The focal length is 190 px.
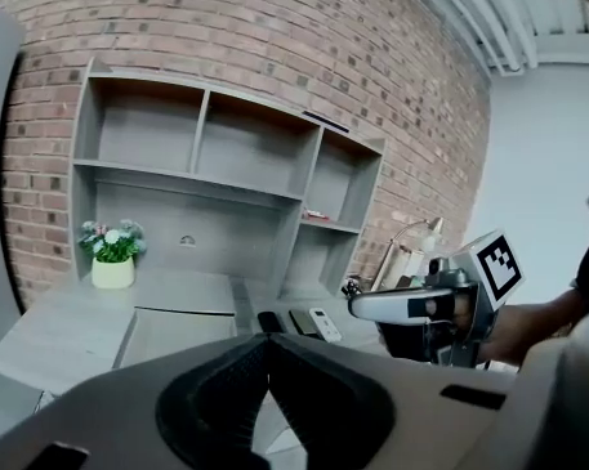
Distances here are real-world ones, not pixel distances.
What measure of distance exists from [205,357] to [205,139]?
1.973 feet

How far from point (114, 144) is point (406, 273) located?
1.26 metres

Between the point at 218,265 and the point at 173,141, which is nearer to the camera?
the point at 173,141

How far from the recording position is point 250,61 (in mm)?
490

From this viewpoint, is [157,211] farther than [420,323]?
Yes

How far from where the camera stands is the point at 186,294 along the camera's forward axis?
0.43 m

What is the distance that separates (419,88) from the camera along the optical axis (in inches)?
30.89

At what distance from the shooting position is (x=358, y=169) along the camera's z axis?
72.2 centimetres

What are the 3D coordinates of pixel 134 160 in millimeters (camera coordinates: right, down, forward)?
(-457, -227, 436)

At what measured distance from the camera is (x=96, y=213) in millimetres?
417

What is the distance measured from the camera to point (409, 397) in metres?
0.04

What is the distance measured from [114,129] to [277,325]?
2.404 feet

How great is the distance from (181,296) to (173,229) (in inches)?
9.57

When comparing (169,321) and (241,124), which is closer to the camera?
(169,321)

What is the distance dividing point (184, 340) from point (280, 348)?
0.37m

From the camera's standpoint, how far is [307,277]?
83.0cm

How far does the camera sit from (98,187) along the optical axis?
0.40m

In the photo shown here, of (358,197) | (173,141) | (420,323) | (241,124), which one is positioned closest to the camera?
(420,323)

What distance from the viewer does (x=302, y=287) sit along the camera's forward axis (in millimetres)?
759

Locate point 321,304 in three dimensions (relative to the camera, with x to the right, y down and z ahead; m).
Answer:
(0.100, 0.247, 0.673)

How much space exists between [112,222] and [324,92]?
840 millimetres

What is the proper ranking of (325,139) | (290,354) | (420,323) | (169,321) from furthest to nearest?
(325,139) > (169,321) > (420,323) > (290,354)

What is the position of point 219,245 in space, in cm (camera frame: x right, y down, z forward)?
(-25.4, 3.4, 62.8)
